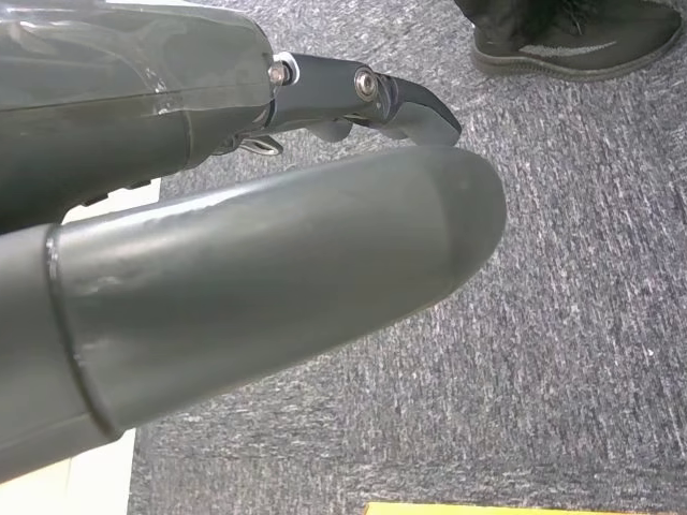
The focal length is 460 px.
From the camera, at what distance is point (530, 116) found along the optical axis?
2.038ft

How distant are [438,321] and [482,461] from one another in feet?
0.604

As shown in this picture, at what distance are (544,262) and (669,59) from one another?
0.273 metres

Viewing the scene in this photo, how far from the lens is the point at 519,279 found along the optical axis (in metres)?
0.595

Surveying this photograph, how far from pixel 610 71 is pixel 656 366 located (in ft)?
1.154

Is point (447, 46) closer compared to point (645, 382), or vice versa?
point (645, 382)

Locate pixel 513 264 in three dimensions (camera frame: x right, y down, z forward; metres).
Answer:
(0.219, 0.009, 0.604)

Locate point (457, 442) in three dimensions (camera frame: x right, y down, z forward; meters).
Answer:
(0.148, 0.240, 0.605)

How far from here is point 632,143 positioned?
550 mm

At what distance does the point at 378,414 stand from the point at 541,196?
37.4cm

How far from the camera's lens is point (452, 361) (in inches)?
24.66

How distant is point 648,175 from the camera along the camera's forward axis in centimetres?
53.6

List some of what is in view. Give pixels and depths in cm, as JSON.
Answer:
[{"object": "black shoe", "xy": [573, 37], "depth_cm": 58.5}]

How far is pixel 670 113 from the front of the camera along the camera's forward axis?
534 millimetres

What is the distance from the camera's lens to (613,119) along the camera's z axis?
56.5cm

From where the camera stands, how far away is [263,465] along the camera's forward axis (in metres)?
0.768
